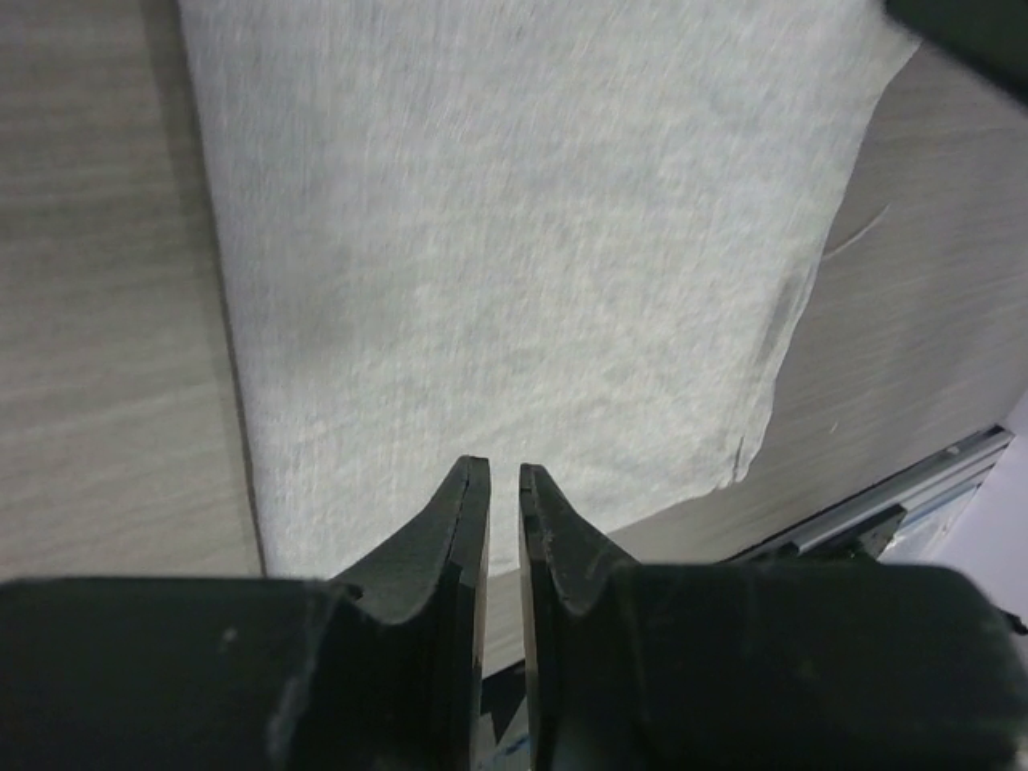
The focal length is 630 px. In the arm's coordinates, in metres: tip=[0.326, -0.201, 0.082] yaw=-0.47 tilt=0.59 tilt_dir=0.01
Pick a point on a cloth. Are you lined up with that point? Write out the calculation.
Cloth: at (522, 228)
Where the gripper would land: (391, 340)
Gap right in the image: about 0.045 m
Gap up in the image: about 0.028 m
Image right, in the arm's axes = (cos(yaw), sin(yaw)) = (cos(-0.47), sin(-0.47)) = (0.892, -0.453)
Image up, in the arm's axes = (-sin(yaw), cos(yaw)) = (0.453, 0.892)
Move = gap right * image right + gap up * image up = 0.045 * (0.892, -0.453) + 0.028 * (0.453, 0.892) = (0.053, 0.005) m
Target = tip + move = (0.326, -0.201) + (0.053, 0.005) = (0.379, -0.196) m
Distance to move = sqrt(0.053^2 + 0.005^2) = 0.053 m
Lined up (within 0.02 m)? 0.053 >= 0.02, so no
